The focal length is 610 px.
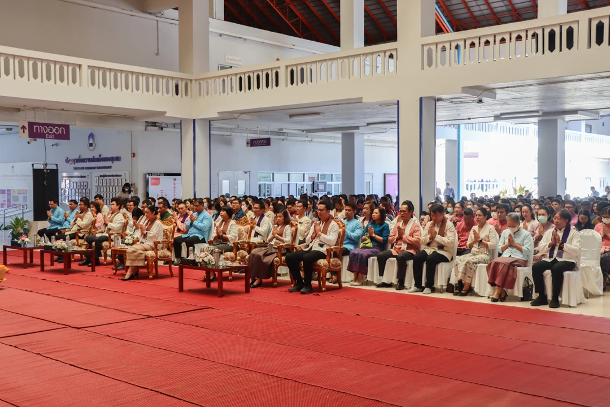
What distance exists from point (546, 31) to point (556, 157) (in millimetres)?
8201

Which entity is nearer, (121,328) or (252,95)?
(121,328)

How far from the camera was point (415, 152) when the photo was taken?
12242mm

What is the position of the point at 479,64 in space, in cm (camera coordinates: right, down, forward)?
(319, -255, 1124)

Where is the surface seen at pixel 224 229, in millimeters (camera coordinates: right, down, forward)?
(-1351, 441, 10320)

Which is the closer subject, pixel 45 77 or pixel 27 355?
pixel 27 355

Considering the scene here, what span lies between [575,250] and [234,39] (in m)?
15.1

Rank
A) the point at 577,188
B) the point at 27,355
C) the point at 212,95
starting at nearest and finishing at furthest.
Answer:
the point at 27,355 < the point at 212,95 < the point at 577,188

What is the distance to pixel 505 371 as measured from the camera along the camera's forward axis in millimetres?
5148

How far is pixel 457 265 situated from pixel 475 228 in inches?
22.6

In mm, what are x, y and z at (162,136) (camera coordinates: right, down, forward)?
(-4399, -2065, 18969)

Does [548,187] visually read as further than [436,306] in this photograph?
Yes

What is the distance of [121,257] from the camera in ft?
37.8

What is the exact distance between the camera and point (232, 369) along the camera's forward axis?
17.1ft

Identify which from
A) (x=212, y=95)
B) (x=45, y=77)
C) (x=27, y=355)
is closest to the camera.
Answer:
(x=27, y=355)

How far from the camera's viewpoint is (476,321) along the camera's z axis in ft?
22.9

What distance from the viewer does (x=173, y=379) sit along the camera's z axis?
4938 millimetres

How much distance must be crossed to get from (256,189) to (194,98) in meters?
6.59

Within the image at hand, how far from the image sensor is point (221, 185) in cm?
2089

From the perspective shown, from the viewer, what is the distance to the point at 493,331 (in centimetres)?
651

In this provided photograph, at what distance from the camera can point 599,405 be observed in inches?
170

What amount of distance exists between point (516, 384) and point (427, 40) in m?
8.52

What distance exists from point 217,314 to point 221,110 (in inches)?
348
